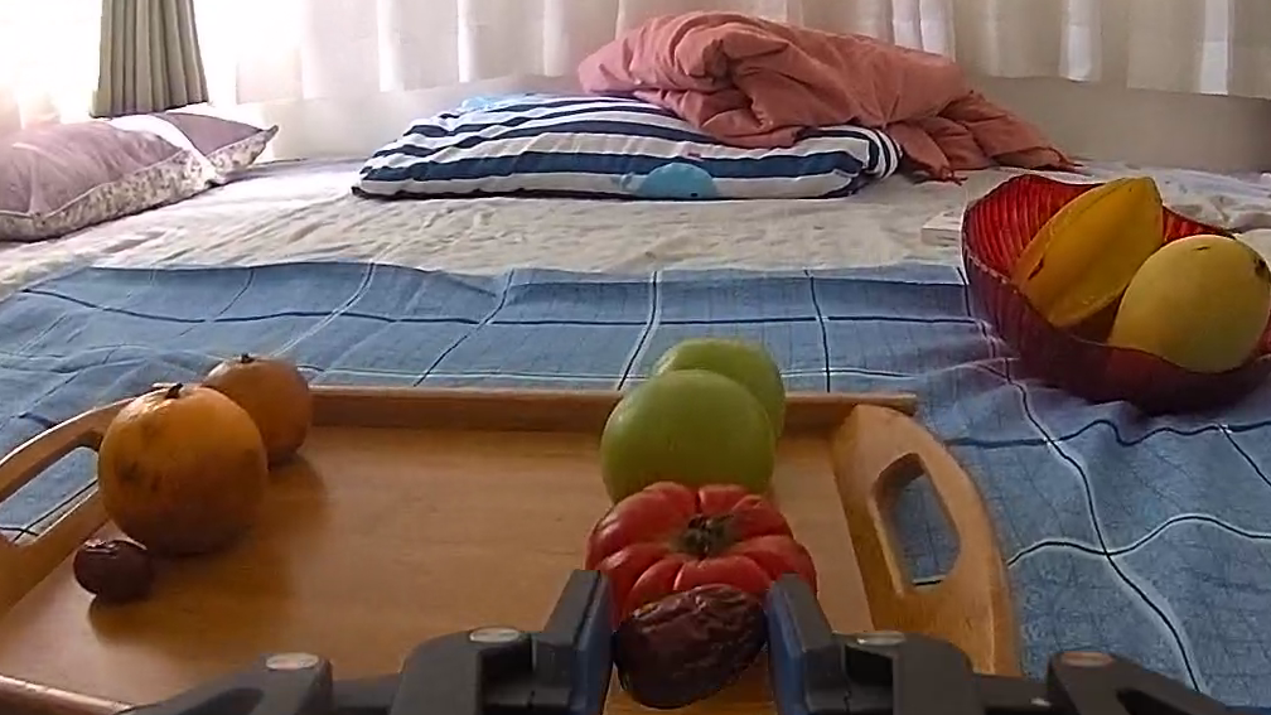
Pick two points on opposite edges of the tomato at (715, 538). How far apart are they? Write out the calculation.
Physical size ≈ 5.9 cm
Edge pixels: (587, 559), (788, 527)
Apparent size = sqrt((788 - 587)^2 + (559 - 527)^2) = 204 px
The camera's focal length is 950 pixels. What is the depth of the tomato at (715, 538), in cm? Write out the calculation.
Depth = focal length * physical size / apparent size = 950 * 5.9 / 204 = 27.5 cm
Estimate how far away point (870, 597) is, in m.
0.295
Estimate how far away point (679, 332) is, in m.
0.589
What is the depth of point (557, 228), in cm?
100.4
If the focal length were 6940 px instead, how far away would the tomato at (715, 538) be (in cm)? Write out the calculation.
Depth = focal length * physical size / apparent size = 6940 * 5.9 / 204 = 200.7 cm
